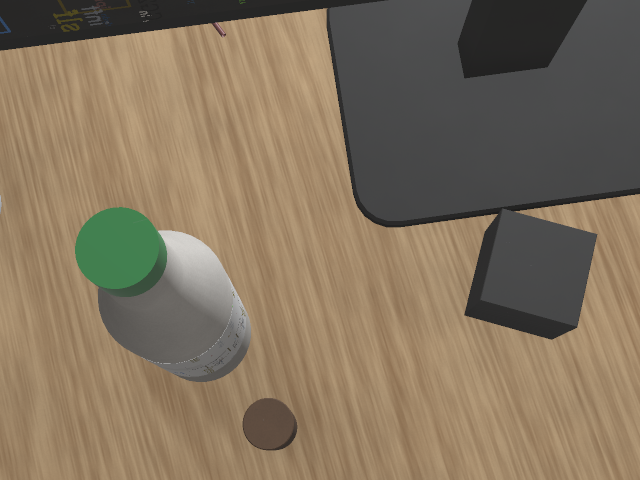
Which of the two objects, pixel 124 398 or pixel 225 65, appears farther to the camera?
pixel 225 65

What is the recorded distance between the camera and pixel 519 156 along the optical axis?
0.551 metres

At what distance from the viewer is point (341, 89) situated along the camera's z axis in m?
0.561

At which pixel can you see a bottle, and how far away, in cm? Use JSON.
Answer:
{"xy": [163, 295], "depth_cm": 34.3}

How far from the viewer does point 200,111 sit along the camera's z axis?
56.9cm

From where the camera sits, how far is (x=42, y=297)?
0.540m

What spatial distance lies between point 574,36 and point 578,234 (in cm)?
15.4

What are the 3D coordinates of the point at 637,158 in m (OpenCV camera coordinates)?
(0.201, -0.052, 0.550)

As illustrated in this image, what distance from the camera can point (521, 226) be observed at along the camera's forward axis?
0.493 meters

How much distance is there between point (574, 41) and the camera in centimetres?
56.9

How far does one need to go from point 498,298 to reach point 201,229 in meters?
0.191

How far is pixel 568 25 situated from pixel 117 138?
0.947ft

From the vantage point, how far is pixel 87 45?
1.902 ft

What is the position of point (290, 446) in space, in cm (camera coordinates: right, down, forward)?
(-1.8, 12.3, 51.8)

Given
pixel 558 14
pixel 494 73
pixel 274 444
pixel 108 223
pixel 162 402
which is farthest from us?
pixel 494 73

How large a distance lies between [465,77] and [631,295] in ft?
0.567

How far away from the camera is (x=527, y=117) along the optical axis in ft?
1.827

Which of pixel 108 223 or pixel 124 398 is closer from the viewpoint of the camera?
pixel 108 223
